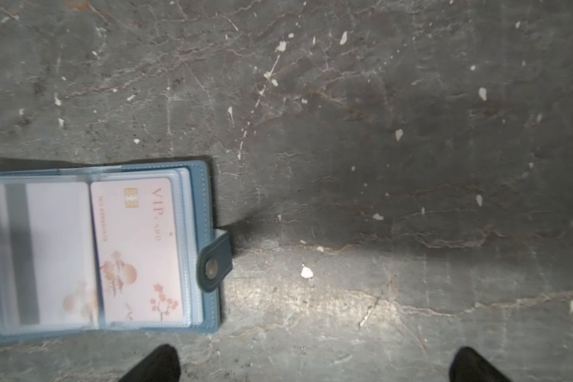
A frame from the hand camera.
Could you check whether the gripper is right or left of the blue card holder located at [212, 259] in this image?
Right.
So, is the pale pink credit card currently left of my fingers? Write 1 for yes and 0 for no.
1
